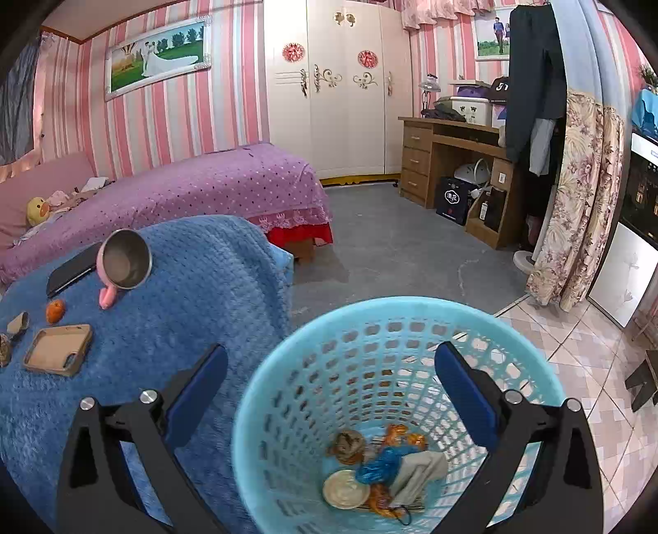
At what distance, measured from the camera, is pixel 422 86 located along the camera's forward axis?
64.57 inches

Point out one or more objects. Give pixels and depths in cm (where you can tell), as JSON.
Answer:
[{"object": "blue wrapper", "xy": [376, 468], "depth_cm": 24.4}, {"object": "light blue basket", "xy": [411, 312], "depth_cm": 23.7}, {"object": "wooden desk", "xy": [448, 164], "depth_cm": 173.7}, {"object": "white lid", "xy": [346, 490]}]

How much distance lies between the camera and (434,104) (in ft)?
5.891

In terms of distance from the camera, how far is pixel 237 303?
27.6cm

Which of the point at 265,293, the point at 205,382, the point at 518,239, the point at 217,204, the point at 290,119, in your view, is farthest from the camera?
the point at 290,119

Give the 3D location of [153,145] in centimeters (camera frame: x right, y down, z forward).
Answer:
(-199.7, -141.5, 210.0)

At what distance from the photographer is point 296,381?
8.11 inches

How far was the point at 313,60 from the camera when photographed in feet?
5.835

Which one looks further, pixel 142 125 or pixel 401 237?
pixel 142 125

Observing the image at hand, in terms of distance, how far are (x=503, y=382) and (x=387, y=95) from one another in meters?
2.814

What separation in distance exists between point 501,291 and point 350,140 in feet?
6.642

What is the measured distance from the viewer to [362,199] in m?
2.116

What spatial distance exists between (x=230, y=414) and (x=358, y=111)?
267.9 cm

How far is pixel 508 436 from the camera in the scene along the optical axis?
0.044 metres

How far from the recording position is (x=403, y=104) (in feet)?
7.428

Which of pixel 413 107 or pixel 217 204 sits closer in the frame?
pixel 217 204

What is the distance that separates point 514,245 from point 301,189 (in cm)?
141.2

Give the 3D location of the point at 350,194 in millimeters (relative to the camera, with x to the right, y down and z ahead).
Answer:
(191, -686, 2247)
